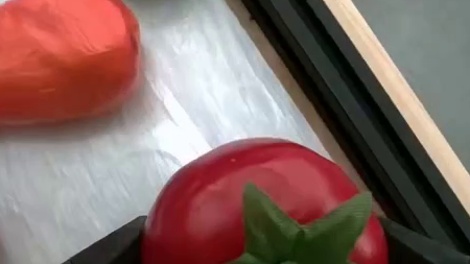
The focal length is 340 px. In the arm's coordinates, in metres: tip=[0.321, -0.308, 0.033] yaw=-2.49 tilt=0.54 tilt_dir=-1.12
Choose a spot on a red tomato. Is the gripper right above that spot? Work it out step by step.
Red tomato: at (264, 246)
Where the gripper would land: (253, 231)
Gap right in the image ~ -0.005 m (measured parallel to the ground, though from here the point appears right of the landing spot)
Gap up in the image ~ -0.004 m
Image right, in the arm's axes = (cos(yaw), sin(yaw)) = (cos(-2.49), sin(-2.49)) = (-0.795, -0.606)
Image up, in the arm's axes = (-sin(yaw), cos(yaw)) = (0.606, -0.795)
Move = gap right * image right + gap up * image up = -0.005 * (-0.795, -0.606) + (-0.004) * (0.606, -0.795) = (0.002, 0.006) m
Goal = tip + move = (0.321, -0.308) + (0.002, 0.006) = (0.323, -0.302) m
Distance to move = sqrt(0.002**2 + 0.006**2) = 0.006 m
Lined up (within 0.02 m)? 0.006 < 0.02, so yes
